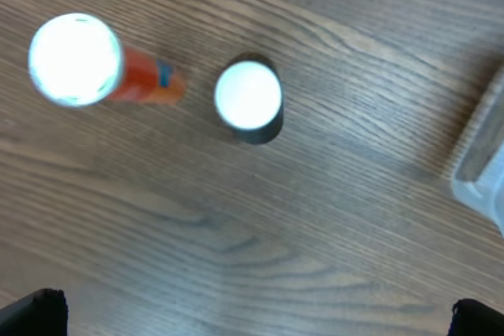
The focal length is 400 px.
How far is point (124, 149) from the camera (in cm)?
29.4
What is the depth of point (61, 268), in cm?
30.9
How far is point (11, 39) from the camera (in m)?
0.29
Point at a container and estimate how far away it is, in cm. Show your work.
Position in the image: (88, 70)
Endpoints: (107, 25), (107, 99)
Span in the image = 99 − 25 = 74 px
Real span ≈ 2.8 cm
Depth = focal length × real span / span in the image = 400 × 2.8 / 74 = 15.1 cm
